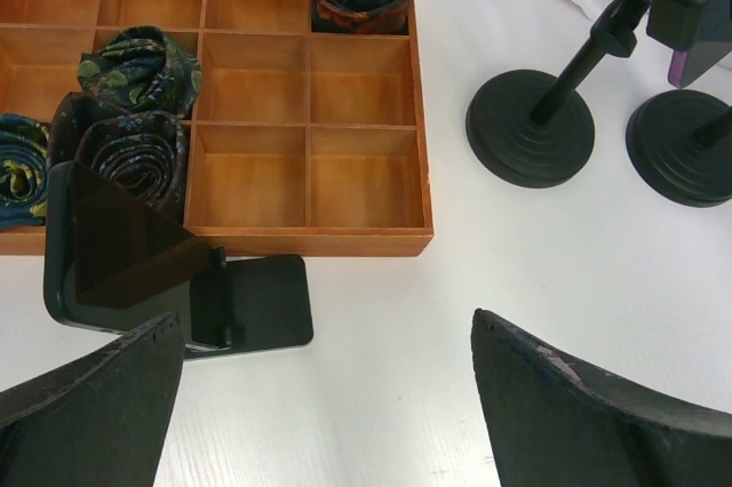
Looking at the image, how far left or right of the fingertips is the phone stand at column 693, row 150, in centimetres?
Right 31.8 centimetres
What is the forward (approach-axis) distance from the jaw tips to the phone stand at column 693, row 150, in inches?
10.3 inches
